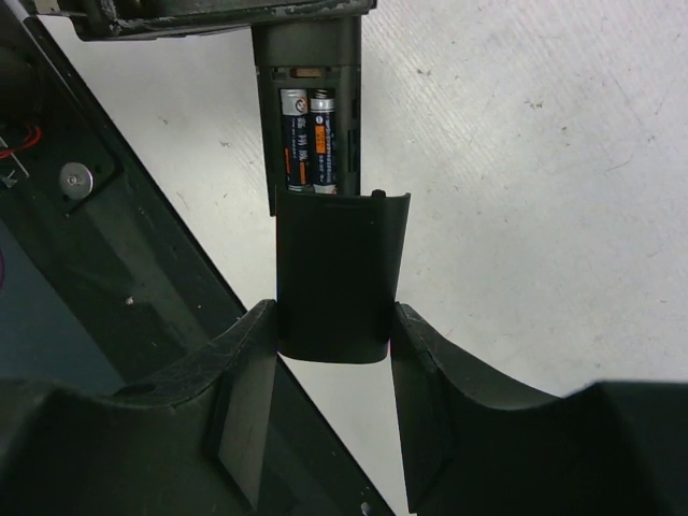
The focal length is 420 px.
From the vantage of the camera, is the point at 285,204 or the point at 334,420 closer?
the point at 285,204

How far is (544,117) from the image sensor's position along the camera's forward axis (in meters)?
0.290

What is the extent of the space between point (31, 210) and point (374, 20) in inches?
12.61

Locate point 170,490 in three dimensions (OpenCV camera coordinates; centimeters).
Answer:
(-2.5, 3.4, 6.1)

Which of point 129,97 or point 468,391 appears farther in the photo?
point 129,97

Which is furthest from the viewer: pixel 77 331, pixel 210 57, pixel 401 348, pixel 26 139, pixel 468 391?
pixel 77 331

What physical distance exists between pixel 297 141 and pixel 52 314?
1.107 ft

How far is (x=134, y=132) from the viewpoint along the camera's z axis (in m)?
0.334

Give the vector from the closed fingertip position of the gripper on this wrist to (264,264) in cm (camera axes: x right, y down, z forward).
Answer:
(-5.9, -1.2, 19.0)

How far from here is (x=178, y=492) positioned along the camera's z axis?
6.4cm

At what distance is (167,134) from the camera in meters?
0.331

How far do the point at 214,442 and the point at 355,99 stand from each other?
0.126 metres

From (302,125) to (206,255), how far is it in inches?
8.50

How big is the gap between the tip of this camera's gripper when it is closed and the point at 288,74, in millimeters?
86

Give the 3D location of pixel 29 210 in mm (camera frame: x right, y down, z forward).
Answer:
(-267, -40, 358)

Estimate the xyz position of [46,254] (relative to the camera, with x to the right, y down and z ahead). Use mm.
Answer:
(-256, -2, 364)

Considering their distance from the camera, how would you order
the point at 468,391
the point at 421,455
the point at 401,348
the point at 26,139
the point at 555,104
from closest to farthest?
the point at 468,391
the point at 421,455
the point at 401,348
the point at 555,104
the point at 26,139

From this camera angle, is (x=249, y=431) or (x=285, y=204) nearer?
(x=249, y=431)

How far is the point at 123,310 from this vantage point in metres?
0.364

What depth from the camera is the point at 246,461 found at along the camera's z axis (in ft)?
0.323

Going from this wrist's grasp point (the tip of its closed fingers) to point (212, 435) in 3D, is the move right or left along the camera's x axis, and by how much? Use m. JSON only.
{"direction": "left", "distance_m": 0.019}

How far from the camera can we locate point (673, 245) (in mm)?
294

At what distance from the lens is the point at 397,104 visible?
0.991ft

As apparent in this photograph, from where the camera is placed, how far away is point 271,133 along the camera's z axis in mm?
161

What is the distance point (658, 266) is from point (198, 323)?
1.164 ft

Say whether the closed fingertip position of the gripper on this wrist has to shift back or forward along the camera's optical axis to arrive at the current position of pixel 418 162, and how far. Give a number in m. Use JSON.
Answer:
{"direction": "forward", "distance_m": 0.159}

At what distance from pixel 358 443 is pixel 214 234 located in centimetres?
21.2
